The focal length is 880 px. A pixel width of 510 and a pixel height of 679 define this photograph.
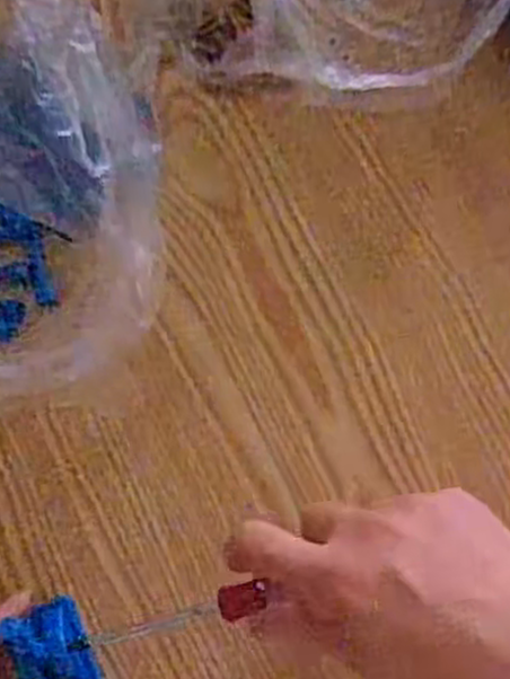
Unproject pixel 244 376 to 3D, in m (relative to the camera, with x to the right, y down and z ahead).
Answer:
(-0.005, 0.018, 0.408)

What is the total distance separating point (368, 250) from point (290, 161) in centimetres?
5.7

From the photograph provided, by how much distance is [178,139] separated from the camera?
1.428 feet

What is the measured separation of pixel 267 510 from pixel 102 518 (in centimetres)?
7.5

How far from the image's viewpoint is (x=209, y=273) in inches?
16.48

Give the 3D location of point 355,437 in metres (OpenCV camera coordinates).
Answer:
(0.046, 0.044, 0.395)

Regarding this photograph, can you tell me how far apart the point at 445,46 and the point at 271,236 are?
11.7 centimetres

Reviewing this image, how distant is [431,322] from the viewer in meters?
0.405

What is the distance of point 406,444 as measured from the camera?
0.391 metres

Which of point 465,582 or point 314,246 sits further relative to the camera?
point 314,246

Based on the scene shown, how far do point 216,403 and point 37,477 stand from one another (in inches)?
3.47

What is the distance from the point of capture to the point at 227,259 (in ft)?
1.383

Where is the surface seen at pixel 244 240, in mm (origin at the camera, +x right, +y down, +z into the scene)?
(-4, -44, 424)

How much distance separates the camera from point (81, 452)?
403 mm

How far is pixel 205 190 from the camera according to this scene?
43.0 cm

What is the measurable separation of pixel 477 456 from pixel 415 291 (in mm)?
81

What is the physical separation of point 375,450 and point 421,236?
10.2 centimetres

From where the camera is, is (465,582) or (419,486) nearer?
(465,582)

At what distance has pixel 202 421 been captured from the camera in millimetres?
405

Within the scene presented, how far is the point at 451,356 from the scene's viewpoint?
40.0cm
